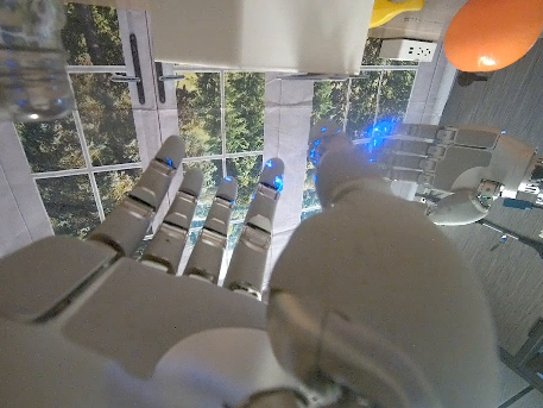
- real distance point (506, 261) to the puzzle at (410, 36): no puzzle in this image
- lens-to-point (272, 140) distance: 30.3 in
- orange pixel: (493, 25)
